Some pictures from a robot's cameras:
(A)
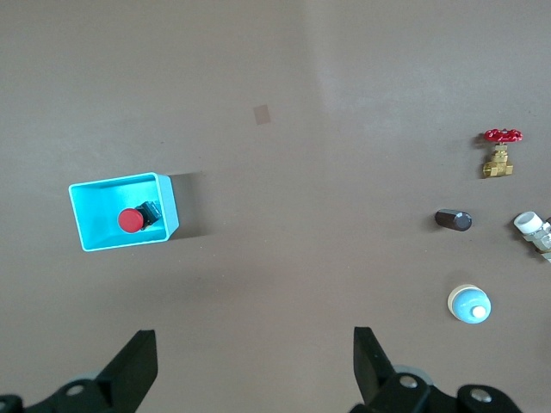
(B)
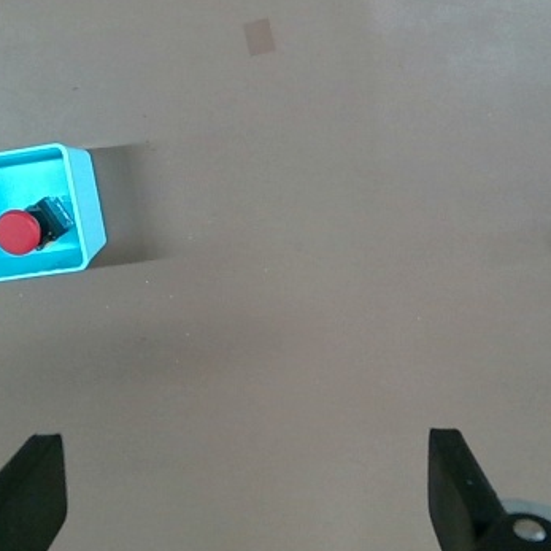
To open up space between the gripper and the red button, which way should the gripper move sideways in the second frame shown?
Right.

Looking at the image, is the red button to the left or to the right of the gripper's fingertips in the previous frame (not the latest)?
Left.

